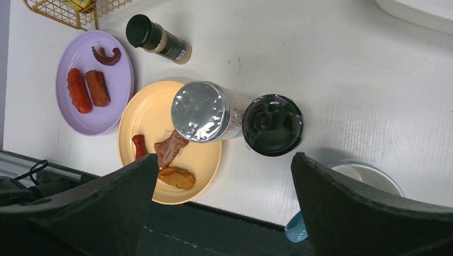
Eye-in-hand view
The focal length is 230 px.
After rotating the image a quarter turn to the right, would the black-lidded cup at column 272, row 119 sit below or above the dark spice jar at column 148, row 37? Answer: below
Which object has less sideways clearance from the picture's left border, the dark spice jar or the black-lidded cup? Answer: the dark spice jar
